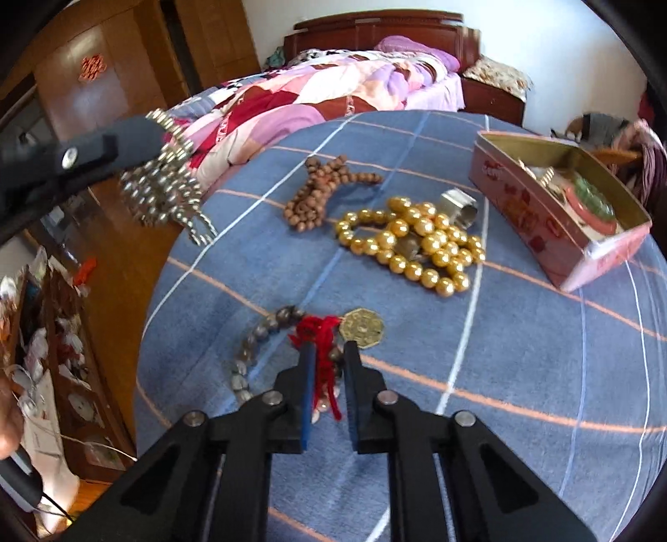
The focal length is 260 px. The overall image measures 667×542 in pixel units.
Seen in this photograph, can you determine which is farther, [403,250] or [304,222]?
[304,222]

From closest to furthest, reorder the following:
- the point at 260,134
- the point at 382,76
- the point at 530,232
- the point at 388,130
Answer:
the point at 530,232, the point at 388,130, the point at 260,134, the point at 382,76

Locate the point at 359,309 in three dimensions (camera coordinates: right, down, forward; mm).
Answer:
(18, 13, 135)

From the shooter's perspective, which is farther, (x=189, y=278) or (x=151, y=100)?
(x=151, y=100)

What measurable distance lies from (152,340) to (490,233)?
25.2 cm

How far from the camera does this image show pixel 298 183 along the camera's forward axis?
0.726 feet

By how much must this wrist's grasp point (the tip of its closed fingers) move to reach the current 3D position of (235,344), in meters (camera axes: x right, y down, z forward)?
(-0.051, -0.003, 0.003)

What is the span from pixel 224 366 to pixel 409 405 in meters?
0.098

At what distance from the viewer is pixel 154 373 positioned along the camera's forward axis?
0.124 m

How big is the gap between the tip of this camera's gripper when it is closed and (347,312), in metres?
0.025

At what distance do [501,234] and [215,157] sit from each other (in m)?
0.697

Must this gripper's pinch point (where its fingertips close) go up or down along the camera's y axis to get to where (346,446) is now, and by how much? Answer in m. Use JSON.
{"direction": "down", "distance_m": 0.035}

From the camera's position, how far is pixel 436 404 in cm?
10.4

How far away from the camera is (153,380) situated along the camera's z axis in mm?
122

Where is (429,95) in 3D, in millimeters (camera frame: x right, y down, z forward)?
(518, -944, 937)

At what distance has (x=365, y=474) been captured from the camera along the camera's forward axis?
0.087 meters

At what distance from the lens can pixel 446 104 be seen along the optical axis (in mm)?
1139

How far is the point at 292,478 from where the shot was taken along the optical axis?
0.088m

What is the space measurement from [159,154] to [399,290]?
0.140 metres

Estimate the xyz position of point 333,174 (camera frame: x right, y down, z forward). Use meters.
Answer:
(0.007, -0.091, 0.196)

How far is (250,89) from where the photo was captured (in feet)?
2.283

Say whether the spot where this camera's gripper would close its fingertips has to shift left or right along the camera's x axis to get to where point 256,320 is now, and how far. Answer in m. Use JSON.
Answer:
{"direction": "left", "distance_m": 0.041}

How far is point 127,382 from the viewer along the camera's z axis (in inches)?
31.04

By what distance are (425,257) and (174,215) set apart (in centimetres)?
13.9

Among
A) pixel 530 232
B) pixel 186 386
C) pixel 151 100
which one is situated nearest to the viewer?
pixel 186 386

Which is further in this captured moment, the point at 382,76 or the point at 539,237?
the point at 382,76

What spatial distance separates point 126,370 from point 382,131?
1229 millimetres
